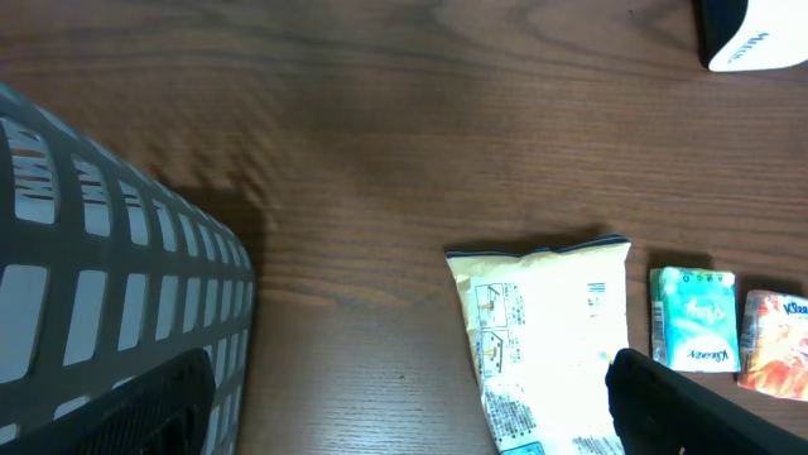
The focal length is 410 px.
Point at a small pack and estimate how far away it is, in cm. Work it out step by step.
Location: (775, 314)
Edges: (772, 395), (779, 293)
Span in pixels = √((779 - 772)² + (395 - 293)²) = 102 px
Physical span ≈ 7.3 cm
Depth = focal length × physical span / span in pixels = 410 × 7.3 / 102 = 29.3 cm
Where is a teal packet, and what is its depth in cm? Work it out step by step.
Location: (695, 329)
Edges: (693, 270), (696, 371)
Span in pixels = √((696 - 693)² + (371 - 270)²) = 101 px
Physical span ≈ 7.2 cm
Depth = focal length × physical span / span in pixels = 410 × 7.2 / 101 = 29.2 cm
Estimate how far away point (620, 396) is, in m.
0.085
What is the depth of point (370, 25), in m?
0.357
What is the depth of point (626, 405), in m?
0.083
